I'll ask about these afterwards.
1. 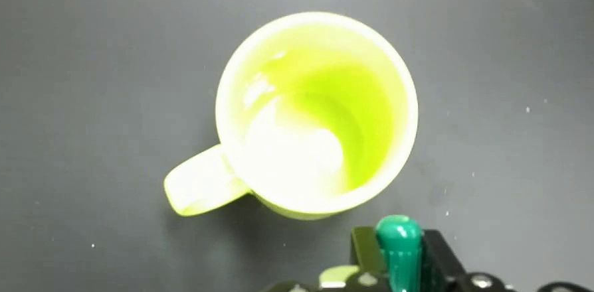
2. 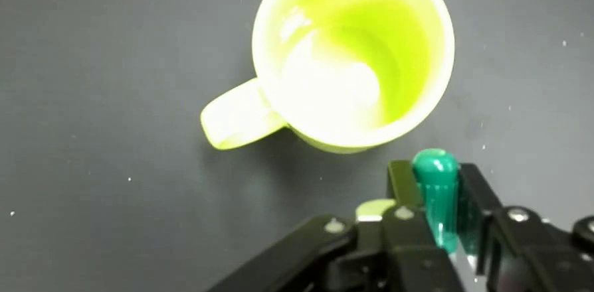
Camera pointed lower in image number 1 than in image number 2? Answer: No.
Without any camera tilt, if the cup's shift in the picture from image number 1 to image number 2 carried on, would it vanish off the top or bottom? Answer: Top.
